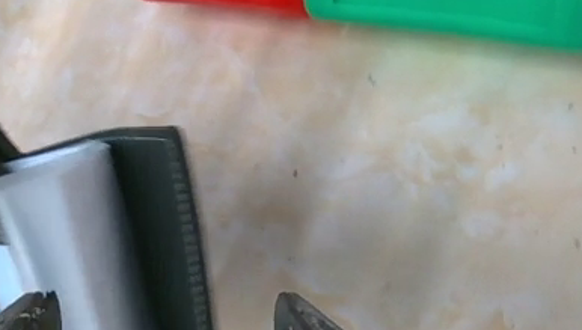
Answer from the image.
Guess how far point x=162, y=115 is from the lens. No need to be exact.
37 cm
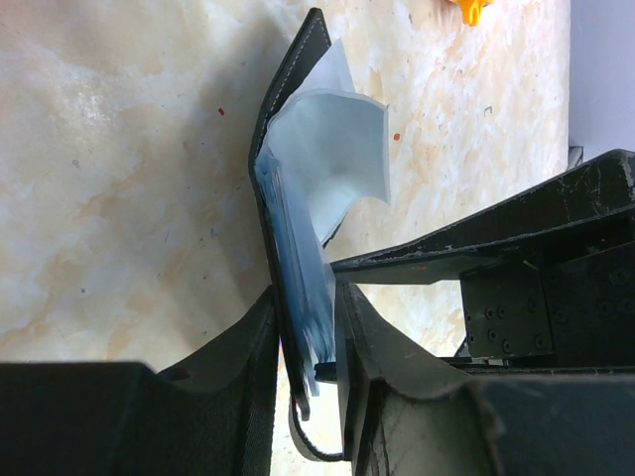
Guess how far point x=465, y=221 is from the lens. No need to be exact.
17 cm
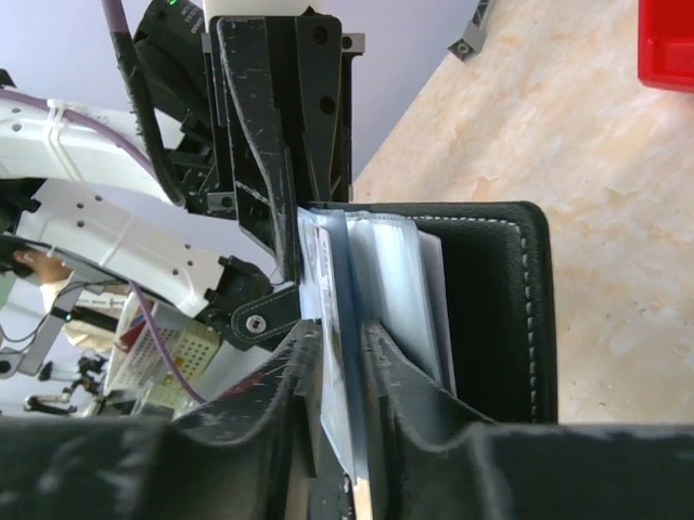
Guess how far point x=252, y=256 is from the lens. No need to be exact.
89 cm
